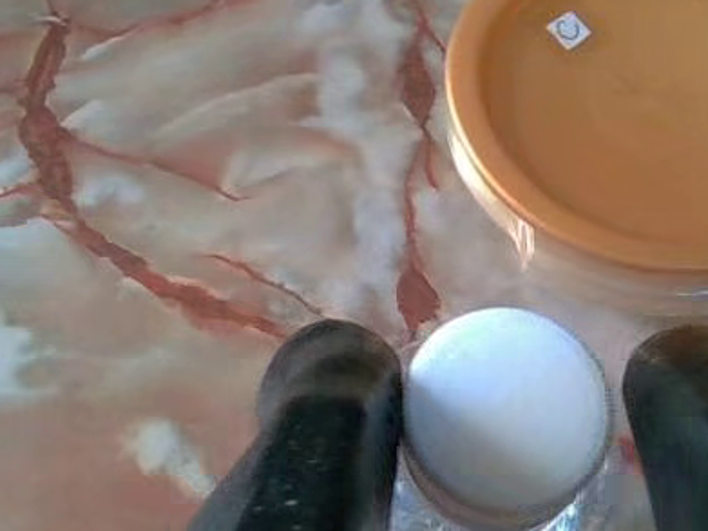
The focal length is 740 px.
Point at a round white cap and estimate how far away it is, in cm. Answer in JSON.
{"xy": [506, 394], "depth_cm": 9.6}
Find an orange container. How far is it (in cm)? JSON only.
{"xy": [660, 111], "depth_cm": 22.7}
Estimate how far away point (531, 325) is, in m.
0.100
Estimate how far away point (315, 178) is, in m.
0.266
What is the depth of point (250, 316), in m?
0.244
